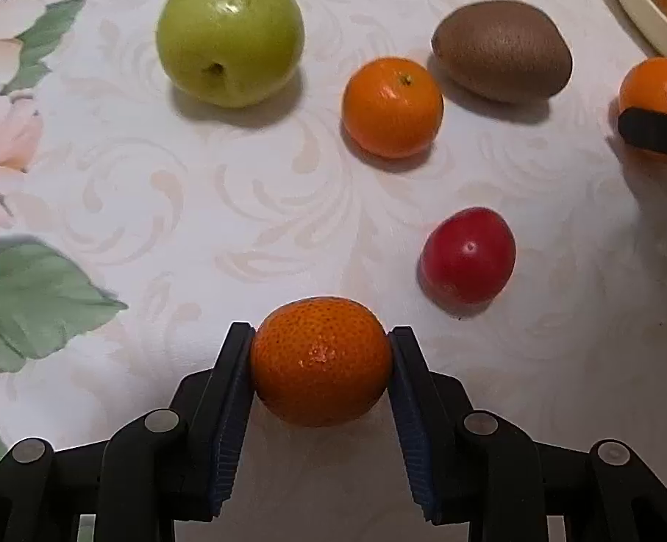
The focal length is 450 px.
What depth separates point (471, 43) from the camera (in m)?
0.159

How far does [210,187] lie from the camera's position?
15.3 centimetres

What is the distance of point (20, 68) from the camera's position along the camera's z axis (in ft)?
0.515

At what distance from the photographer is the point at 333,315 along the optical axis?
0.107 m

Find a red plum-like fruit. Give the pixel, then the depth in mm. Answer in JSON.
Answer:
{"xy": [467, 255], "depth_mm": 133}

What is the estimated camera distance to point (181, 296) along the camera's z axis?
0.456 feet

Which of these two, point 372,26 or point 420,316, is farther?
point 372,26

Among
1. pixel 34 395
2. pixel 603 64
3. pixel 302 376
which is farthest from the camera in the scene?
pixel 603 64

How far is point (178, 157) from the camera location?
0.508ft

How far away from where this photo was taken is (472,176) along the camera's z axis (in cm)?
17.1

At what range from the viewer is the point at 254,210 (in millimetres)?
152

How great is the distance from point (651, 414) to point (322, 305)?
150 millimetres

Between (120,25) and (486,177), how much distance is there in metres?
0.179

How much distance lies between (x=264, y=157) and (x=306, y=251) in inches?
1.56

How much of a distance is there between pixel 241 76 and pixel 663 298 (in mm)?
200

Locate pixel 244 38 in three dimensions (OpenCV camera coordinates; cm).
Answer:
(-2.8, -7.4, 12.9)

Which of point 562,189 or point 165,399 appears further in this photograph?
point 562,189

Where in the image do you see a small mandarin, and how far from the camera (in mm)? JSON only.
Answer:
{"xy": [318, 359], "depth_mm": 100}

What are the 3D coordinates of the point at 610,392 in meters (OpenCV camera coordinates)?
(0.107, 0.050, 0.149)

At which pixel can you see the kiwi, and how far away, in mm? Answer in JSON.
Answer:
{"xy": [502, 50], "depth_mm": 157}
